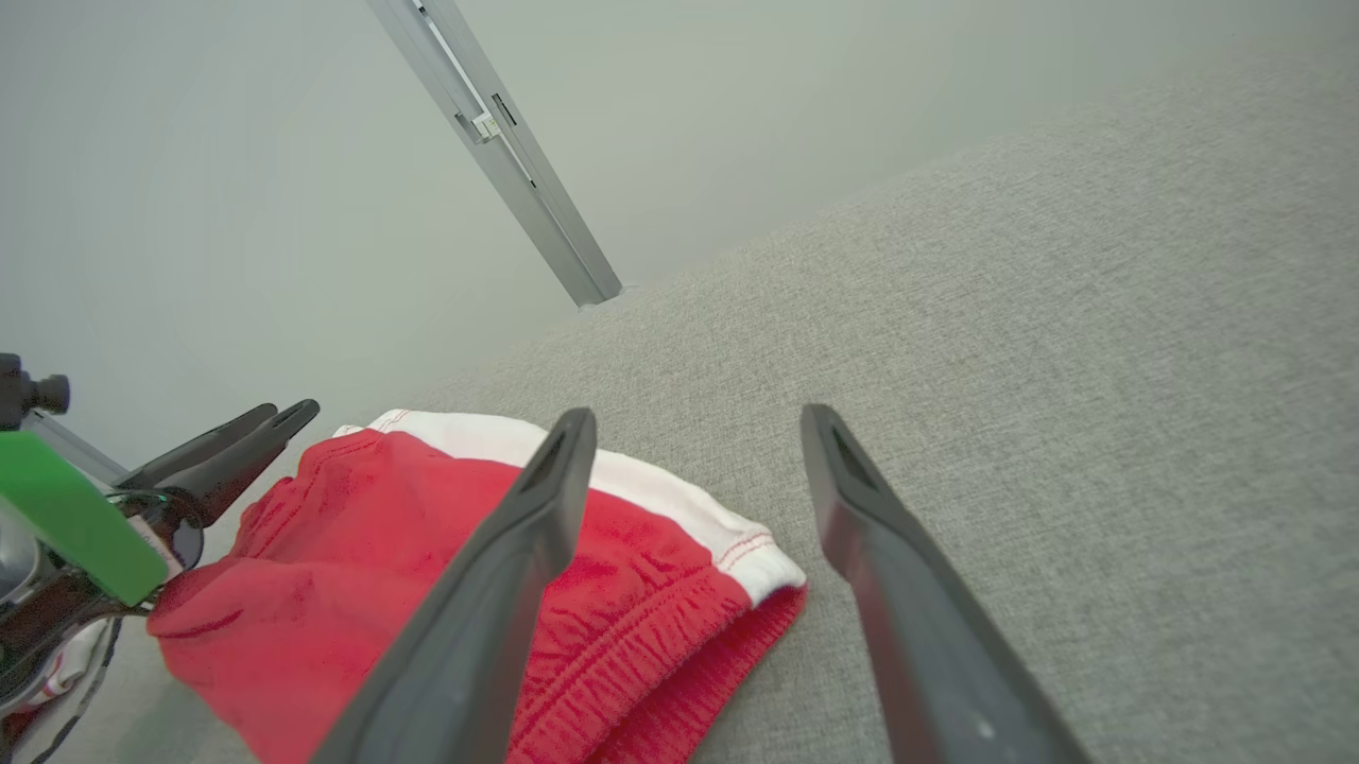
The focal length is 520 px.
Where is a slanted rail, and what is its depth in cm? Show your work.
Location: (499, 150)
Opposite edges: (475, 159), (528, 123)
Apparent size = sqrt((528 - 475)**2 + (159 - 123)**2) = 64 px
Physical size ~ 7.5 cm
Distance from the camera = focal length * physical size / apparent size = 520 * 7.5 / 64 = 60.9 cm
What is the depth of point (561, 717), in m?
0.12
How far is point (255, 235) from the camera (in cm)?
64.9
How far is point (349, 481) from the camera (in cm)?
27.6
